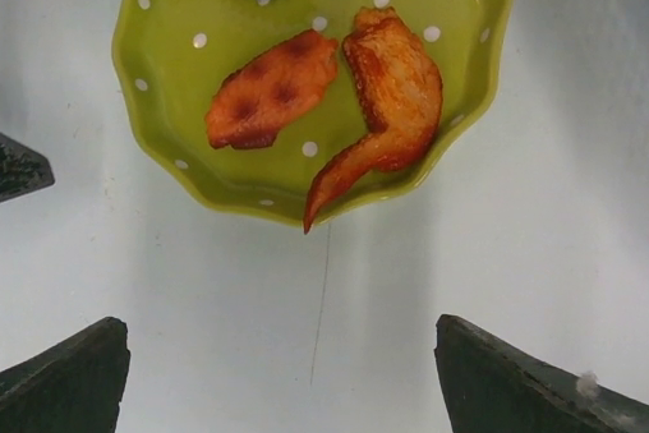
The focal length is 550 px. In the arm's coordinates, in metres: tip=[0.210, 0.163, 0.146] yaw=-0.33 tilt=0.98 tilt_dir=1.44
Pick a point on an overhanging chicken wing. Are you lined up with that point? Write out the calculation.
Overhanging chicken wing: at (395, 92)
Going straight down, the gripper lands at: (355, 317)
Error right in the picture ≈ 0.024 m
Error up in the picture ≈ 0.101 m
Picture right, in the arm's axes = (cos(yaw), sin(yaw)) = (cos(-0.33), sin(-0.33)) = (0.946, -0.324)
Picture up, in the arm's axes = (-sin(yaw), cos(yaw)) = (0.324, 0.946)
Move = error right × picture right + error up × picture up = 0.024 × (0.946, -0.324) + 0.101 × (0.324, 0.946) = (0.055, 0.088) m
Goal = tip + move = (0.210, 0.163) + (0.055, 0.088) = (0.265, 0.251) m
Distance to move = √(0.055² + 0.088²) = 0.104 m
Lined up (within 0.02 m)? 0.104 ≥ 0.02, so no
